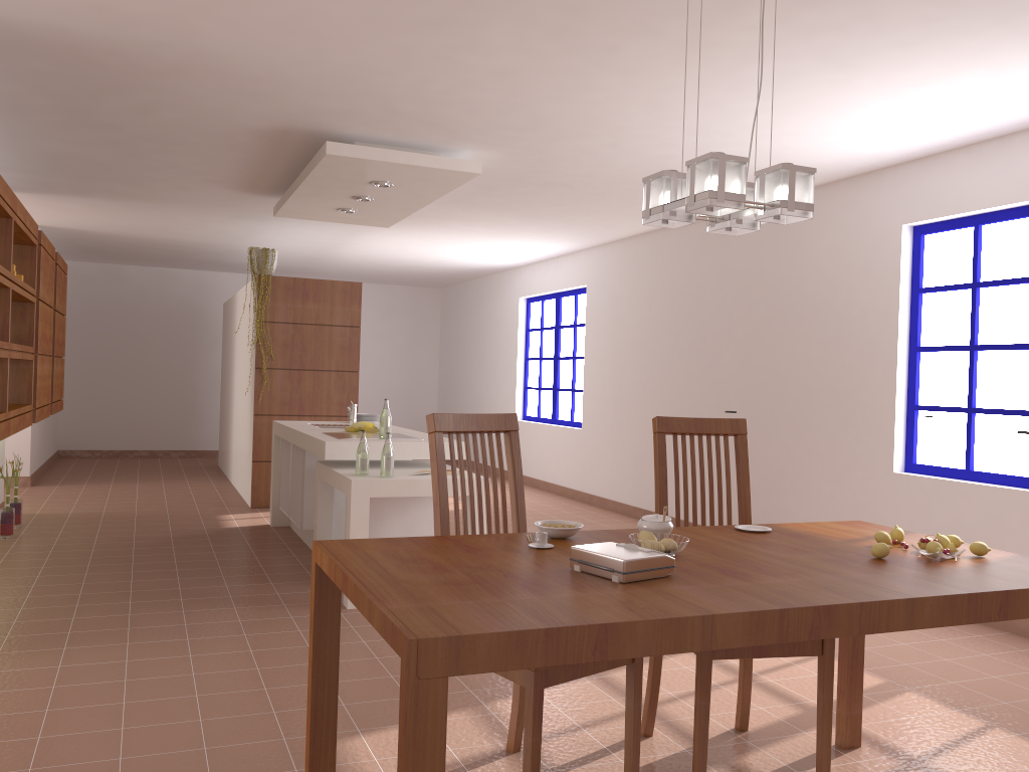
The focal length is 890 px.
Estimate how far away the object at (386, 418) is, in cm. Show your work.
Opposite edges: (386, 399), (384, 438)
True size ≈ 23.1 cm
Apparent size = √((386 − 384)² + (438 − 399)²) = 39 px
Distance = focal length × true size / apparent size = 890 × 23.1 / 39 = 527.2 cm
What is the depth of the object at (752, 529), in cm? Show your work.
Opposite edges: (734, 527), (771, 529)
True size ≈ 11.3 cm
Apparent size = √((771 − 734)² + (529 − 527)²) = 37 px
Distance = focal length × true size / apparent size = 890 × 11.3 / 37 = 271.8 cm
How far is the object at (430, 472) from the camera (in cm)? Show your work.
Opposite edges: (415, 474), (455, 471)
True size ≈ 22.0 cm
Apparent size = √((455 − 415)² + (474 − 471)²) = 40 px
Distance = focal length × true size / apparent size = 890 × 22.0 / 40 = 489.5 cm
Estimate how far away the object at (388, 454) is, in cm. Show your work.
Opposite edges: (388, 432), (386, 477)
True size ≈ 23.5 cm
Apparent size = √((388 − 386)² + (477 − 432)²) = 45 px
Distance = focal length × true size / apparent size = 890 × 23.5 / 45 = 464.8 cm
